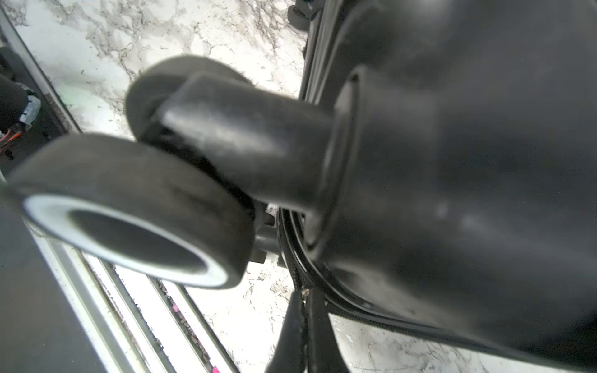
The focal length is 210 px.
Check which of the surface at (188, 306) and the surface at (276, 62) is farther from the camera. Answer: surface at (276, 62)
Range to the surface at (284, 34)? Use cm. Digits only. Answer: 35.6
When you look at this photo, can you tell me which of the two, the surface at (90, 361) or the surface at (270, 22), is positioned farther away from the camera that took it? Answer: surface at (270, 22)
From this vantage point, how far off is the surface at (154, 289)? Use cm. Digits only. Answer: 23.7
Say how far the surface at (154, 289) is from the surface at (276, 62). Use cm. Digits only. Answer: 33.7
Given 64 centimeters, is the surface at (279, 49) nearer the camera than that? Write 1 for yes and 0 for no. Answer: 1
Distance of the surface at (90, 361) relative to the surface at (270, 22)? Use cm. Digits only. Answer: 48.3
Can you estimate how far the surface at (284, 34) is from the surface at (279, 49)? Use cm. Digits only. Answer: 3.3
